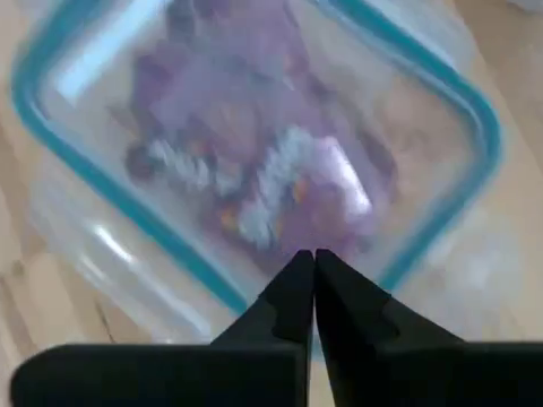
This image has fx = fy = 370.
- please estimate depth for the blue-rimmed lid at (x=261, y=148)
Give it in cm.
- 20.3 cm.
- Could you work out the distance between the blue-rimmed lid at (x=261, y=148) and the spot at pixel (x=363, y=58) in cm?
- 7.7 cm.
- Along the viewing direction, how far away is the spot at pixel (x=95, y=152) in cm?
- 20.5 cm.
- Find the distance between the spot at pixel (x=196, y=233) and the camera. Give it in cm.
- 19.9 cm.
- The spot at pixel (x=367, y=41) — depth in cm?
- 20.6 cm.
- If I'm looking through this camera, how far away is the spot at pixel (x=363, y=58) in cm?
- 20.5 cm.
